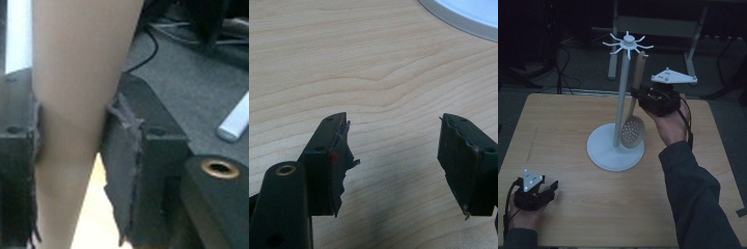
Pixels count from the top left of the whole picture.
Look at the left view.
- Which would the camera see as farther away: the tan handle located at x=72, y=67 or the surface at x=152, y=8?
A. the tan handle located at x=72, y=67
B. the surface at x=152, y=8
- B.
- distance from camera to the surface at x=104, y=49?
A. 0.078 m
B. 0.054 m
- A.
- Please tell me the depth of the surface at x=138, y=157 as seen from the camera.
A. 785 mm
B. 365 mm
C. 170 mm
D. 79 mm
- D.
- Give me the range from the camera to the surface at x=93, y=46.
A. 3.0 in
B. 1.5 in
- A.
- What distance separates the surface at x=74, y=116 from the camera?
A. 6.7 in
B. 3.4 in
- B.
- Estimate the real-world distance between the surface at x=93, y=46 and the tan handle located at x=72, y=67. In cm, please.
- 0.6 cm
